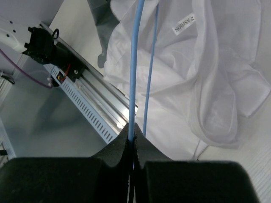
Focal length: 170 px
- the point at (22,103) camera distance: 68.4 centimetres.
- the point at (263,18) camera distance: 30.9 centimetres.
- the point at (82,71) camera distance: 53.3 centimetres.
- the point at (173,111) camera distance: 35.4 centimetres.
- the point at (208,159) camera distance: 32.1 centimetres.
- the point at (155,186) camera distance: 3.1 centimetres.
